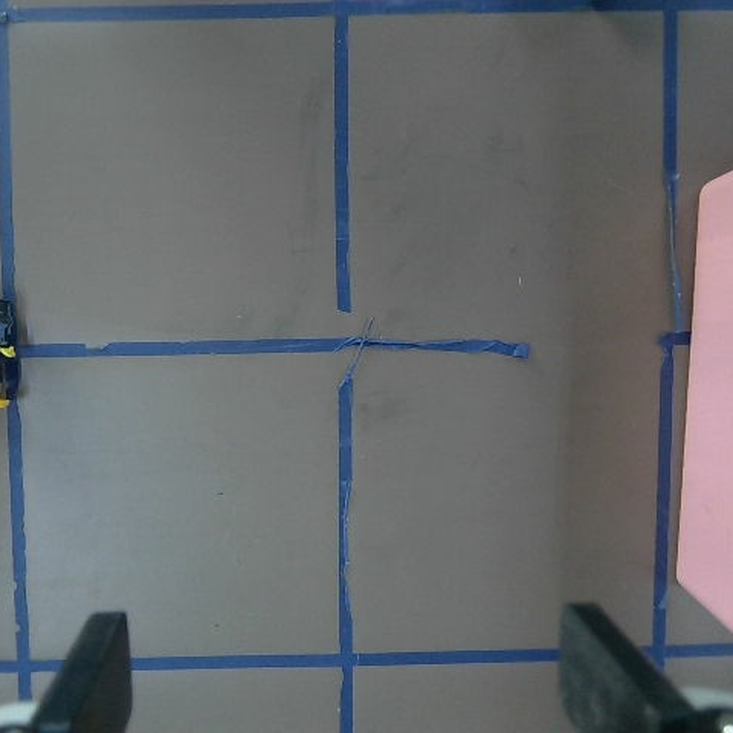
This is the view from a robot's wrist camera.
Q1. Please report the distance between the lens and the pink tray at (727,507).
A1. 461 mm, roughly.

Q2. Is the pink tray to the gripper's left or to its right?
A2. Right, judging by the image.

